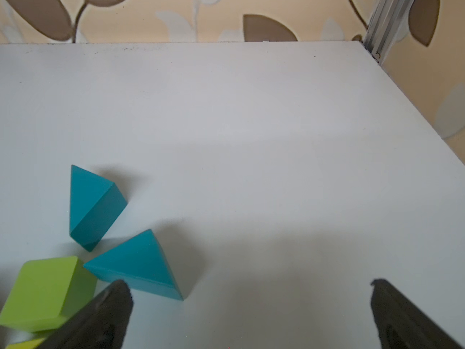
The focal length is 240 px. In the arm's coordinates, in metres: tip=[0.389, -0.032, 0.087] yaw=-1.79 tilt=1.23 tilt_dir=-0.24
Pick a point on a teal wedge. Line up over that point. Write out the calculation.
Teal wedge: pixel (139, 267)
Going straight down, the gripper lands at: (242, 337)
Offset right in the picture ≈ -0.066 m
Offset up in the picture ≈ 0.028 m
Picture right, in the arm's axes = (cos(yaw), sin(yaw)) = (cos(-1.79), sin(-1.79)) = (-0.217, -0.976)
Picture up, in the arm's axes = (-sin(yaw), cos(yaw)) = (0.976, -0.217)
Move = offset right · picture right + offset up · picture up = -0.066 · (-0.217, -0.976) + 0.028 · (0.976, -0.217) = (0.042, 0.058) m
New position = tip + move = (0.389, -0.032) + (0.042, 0.058) = (0.431, 0.026) m
Length of the move = √(0.042² + 0.058²) = 0.072 m
Lined up before moving (within 0.02 m)? 0.072 ≥ 0.02, so no
